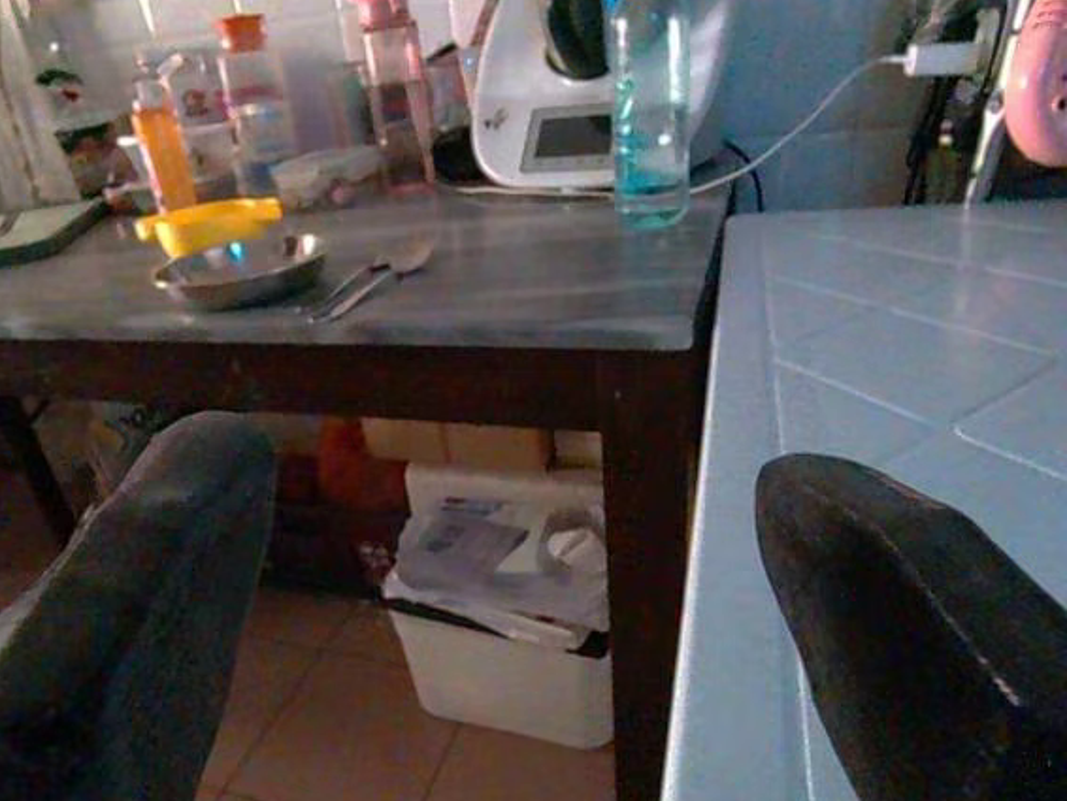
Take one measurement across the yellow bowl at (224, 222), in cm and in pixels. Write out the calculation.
True span ≈ 13.6 cm
Opposite edges: (144, 241), (282, 209)
Apparent span = sqrt((282 - 144)^2 + (241 - 209)^2) = 142 px
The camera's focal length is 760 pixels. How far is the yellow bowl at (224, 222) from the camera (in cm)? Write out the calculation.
Depth = focal length * true span / apparent span = 760 * 13.6 / 142 = 72.8 cm
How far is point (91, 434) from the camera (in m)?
1.271
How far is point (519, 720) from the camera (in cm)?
103.7
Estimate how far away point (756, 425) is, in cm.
33.7
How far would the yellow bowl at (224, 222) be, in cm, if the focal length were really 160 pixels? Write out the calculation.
Depth = focal length * true span / apparent span = 160 * 13.6 / 142 = 15.3 cm
